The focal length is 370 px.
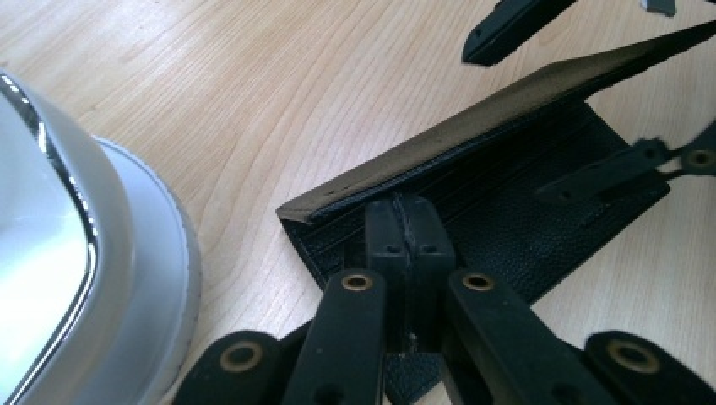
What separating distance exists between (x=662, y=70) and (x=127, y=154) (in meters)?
0.337

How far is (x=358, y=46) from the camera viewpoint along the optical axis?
23.8 cm

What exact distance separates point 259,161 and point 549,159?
159mm

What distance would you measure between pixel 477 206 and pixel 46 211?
7.78 inches

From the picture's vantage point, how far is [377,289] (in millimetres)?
70

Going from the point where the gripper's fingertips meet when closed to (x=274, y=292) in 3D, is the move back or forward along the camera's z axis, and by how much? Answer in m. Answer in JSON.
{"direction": "forward", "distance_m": 0.058}

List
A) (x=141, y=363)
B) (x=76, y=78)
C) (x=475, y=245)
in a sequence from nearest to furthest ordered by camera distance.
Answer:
(x=141, y=363), (x=475, y=245), (x=76, y=78)

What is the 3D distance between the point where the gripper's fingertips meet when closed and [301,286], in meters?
0.078

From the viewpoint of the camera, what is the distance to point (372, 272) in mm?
75

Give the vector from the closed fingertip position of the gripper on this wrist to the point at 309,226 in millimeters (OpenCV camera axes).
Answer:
(-32, 4, 57)

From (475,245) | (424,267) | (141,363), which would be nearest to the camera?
(424,267)

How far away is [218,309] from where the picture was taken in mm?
167

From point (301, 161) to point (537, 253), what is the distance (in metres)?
0.131

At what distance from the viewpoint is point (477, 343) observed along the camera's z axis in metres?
0.061

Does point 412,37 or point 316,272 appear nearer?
point 316,272

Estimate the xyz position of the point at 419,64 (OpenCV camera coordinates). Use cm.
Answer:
(4.0, -8.9, 23.6)

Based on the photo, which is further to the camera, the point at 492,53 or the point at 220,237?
the point at 220,237

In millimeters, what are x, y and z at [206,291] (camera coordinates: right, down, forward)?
(-70, 41, 170)

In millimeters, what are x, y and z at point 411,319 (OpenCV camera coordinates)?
(12, 26, 80)

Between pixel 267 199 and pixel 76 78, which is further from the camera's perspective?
pixel 76 78

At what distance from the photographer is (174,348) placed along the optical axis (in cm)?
15.0

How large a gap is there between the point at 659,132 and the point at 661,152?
0.151m

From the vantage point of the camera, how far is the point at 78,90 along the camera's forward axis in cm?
20.8

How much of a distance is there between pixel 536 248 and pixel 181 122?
20.1cm

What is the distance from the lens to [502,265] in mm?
177

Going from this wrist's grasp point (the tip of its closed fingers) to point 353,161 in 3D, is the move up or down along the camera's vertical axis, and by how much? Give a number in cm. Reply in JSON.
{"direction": "up", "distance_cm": 3.1}

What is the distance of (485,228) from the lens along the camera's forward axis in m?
0.184
